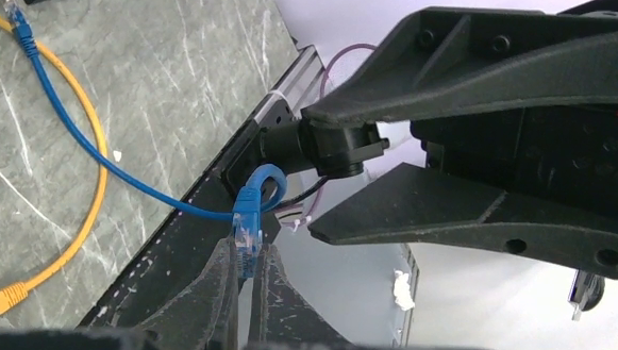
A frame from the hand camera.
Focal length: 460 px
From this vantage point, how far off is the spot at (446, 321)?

The camera is 138.0cm from the spot at (446, 321).

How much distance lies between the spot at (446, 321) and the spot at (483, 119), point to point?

About 130.8cm apart.

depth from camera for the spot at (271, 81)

65.2cm from the camera.

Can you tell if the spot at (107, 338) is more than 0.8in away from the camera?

yes

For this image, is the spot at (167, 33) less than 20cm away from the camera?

no

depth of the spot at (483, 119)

Roughly 20.2cm.

